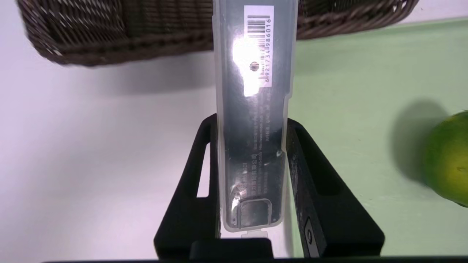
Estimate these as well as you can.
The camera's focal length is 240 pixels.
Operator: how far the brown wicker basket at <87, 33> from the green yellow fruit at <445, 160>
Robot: 0.338 meters
